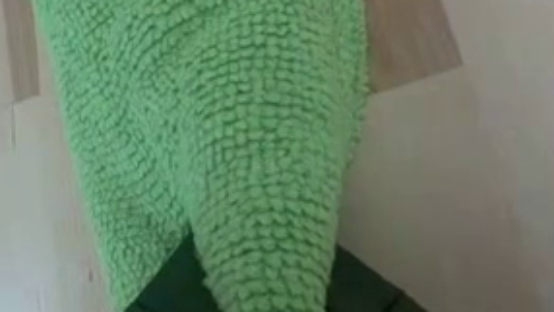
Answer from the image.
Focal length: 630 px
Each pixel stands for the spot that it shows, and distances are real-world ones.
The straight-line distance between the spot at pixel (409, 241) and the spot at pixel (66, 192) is 7cm.
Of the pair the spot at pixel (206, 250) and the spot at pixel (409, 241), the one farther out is the spot at pixel (409, 241).
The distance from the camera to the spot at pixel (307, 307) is 8cm.
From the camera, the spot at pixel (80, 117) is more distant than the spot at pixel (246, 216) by 3cm.
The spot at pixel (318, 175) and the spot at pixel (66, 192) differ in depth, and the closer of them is the spot at pixel (318, 175).
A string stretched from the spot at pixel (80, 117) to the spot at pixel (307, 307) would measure 5cm.
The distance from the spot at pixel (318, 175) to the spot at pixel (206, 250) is 2cm.
